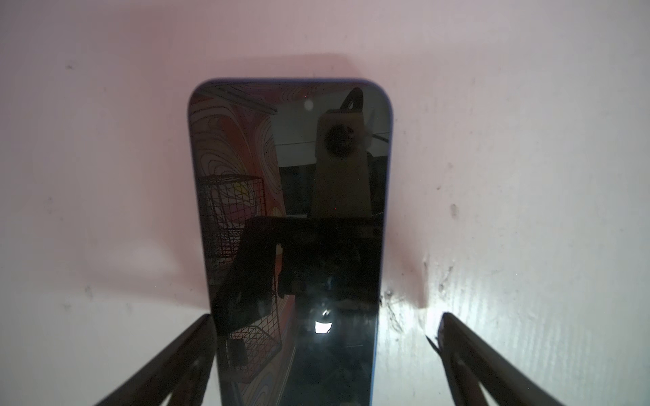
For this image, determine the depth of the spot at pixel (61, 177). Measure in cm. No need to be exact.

about 9 centimeters

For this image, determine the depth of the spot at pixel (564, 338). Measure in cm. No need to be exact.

about 11 centimeters

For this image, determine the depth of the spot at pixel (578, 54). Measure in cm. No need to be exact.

about 8 centimeters

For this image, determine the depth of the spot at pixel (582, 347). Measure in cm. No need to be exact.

about 11 centimeters

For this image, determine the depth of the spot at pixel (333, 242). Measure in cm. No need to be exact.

about 9 centimeters

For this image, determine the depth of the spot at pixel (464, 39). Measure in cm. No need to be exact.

about 8 centimeters

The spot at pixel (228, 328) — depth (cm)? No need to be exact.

about 10 centimeters

